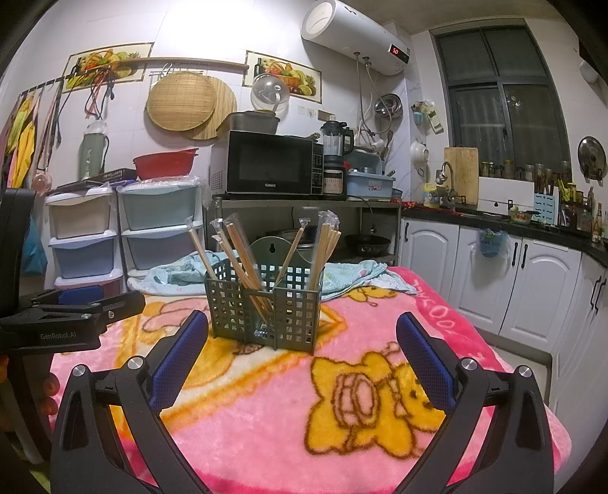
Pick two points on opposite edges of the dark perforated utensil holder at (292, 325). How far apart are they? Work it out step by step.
Actual size ≈ 17.5 cm
Edge pixels: (256, 343), (270, 236)
Size in the image = √((270 - 256)² + (343 - 236)²) = 108 px
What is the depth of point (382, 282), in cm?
60.5
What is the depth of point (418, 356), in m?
0.083
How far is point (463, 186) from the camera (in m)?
1.471
